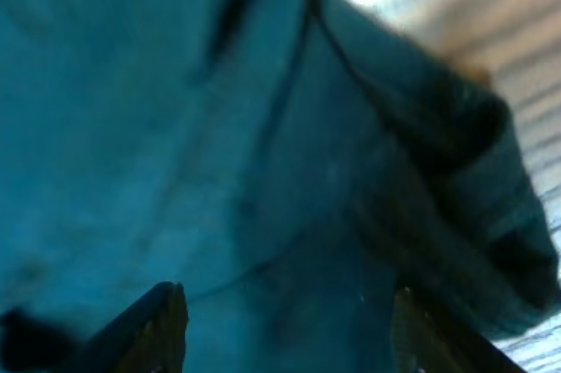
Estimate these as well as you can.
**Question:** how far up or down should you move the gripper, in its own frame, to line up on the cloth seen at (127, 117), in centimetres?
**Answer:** 2 centimetres up

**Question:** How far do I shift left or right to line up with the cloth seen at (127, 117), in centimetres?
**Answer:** 5 centimetres to the left

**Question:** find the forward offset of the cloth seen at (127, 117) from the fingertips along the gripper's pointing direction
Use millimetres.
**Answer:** 52 millimetres

